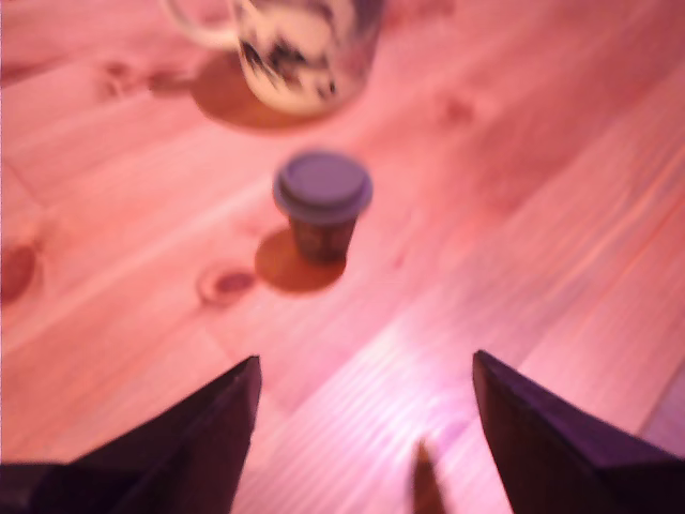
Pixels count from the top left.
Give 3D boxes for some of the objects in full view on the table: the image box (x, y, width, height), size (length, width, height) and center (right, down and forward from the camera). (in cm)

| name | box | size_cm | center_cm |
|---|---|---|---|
| miniature coffee cup | [273, 151, 99, 112] | [3.2, 3.0, 4.2] | [-0.8, -1.4, 18.7] |

